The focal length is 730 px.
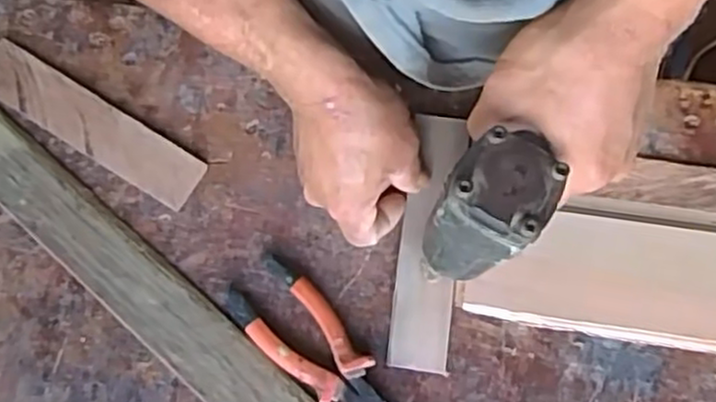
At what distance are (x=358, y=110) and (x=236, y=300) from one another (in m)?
0.165

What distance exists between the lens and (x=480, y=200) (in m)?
0.361

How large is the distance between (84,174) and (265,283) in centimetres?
16.2

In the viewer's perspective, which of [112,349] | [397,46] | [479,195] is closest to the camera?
[479,195]

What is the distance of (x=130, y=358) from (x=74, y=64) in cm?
23.4

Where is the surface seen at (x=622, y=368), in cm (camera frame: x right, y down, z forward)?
(19.1, 12.2, 53.5)

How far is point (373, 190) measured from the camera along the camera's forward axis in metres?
0.490

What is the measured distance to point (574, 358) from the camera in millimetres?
535

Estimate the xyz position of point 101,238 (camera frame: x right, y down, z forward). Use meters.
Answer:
(-0.188, 0.028, 0.526)

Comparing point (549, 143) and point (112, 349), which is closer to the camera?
point (549, 143)

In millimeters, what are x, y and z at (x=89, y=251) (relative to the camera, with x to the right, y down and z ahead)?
(-195, 37, 519)

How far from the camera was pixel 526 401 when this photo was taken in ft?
1.727

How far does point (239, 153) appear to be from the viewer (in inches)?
22.06

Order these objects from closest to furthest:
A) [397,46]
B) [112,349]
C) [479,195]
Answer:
[479,195], [397,46], [112,349]

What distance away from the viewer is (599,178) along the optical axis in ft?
1.279

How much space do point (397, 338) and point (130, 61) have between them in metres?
0.298

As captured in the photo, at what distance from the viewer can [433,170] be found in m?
0.555

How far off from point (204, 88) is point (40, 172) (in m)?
0.139

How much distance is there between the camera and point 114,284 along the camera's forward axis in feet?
1.684

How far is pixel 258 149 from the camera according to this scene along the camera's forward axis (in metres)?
0.561

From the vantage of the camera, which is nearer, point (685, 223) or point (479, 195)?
point (479, 195)

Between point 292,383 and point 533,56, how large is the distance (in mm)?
276

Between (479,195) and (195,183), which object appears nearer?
(479,195)
